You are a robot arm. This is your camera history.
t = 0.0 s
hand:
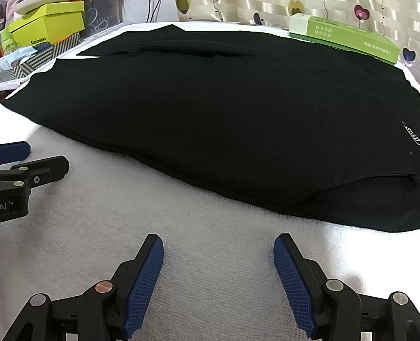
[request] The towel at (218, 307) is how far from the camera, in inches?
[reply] 3.9
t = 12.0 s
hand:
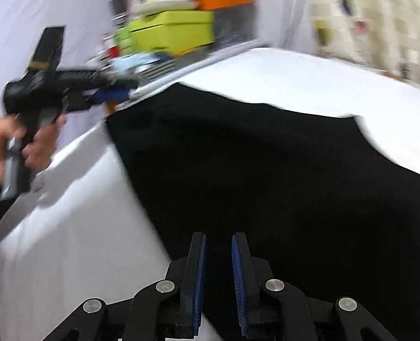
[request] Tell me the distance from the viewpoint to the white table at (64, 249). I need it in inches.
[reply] 7.6
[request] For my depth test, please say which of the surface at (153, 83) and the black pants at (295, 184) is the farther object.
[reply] surface at (153, 83)
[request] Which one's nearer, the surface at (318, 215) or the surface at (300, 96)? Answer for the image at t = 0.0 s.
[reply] surface at (318, 215)
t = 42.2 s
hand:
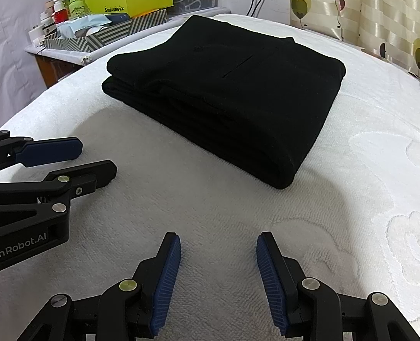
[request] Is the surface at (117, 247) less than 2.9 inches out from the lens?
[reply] no
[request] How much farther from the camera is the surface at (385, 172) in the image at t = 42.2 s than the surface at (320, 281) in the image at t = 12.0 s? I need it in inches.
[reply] 1.1
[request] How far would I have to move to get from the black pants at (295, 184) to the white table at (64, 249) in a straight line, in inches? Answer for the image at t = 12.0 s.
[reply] 8.8
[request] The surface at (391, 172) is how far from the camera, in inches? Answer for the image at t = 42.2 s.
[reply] 5.9
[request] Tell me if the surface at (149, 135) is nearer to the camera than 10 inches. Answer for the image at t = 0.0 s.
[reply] yes
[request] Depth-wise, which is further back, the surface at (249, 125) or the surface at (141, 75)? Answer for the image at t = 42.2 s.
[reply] surface at (141, 75)
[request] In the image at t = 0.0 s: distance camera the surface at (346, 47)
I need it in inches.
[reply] 14.6
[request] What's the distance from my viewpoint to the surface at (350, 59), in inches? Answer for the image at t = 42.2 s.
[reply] 12.1
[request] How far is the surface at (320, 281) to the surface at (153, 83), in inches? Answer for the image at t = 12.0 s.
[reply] 21.5
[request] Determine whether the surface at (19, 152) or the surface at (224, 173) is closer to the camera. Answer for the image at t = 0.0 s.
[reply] surface at (224, 173)
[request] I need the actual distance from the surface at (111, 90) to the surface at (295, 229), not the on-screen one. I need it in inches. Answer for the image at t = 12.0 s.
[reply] 10.5
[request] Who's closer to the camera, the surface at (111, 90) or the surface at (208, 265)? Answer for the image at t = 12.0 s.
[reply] surface at (208, 265)
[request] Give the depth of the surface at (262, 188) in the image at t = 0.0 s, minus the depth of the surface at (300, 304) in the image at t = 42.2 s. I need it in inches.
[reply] 2.6
